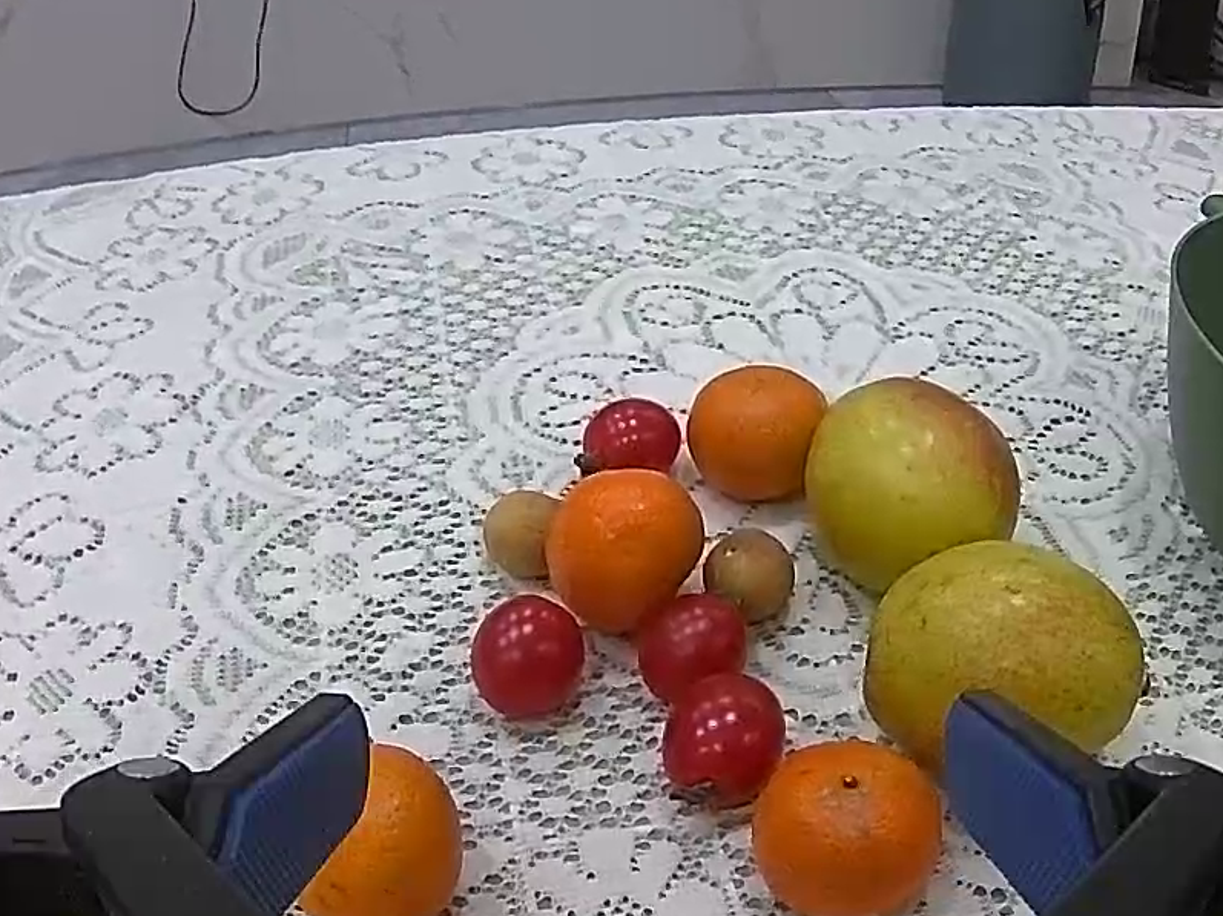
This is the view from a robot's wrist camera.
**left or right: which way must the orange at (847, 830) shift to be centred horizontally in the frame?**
Left.

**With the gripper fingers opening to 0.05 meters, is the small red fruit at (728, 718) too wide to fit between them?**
No.

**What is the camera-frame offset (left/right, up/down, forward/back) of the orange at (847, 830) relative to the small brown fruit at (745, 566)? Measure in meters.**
Right: 0.017 meters, down: 0.050 meters, back: 0.086 meters.

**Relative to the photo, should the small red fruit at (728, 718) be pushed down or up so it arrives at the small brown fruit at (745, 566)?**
Up.

